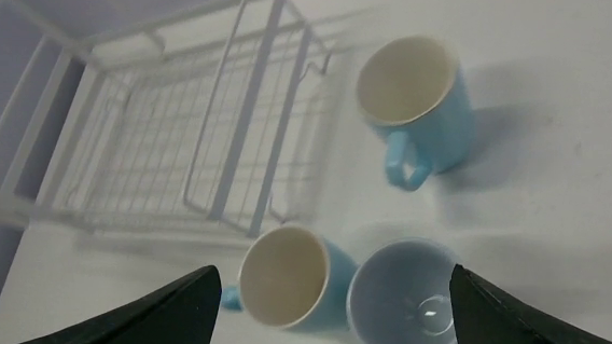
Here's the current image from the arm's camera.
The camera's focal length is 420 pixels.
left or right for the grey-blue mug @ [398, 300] With respect to the fingers, the grey-blue mug @ [398, 300] is located on the right.
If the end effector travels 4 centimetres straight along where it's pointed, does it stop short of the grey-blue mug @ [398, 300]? Yes
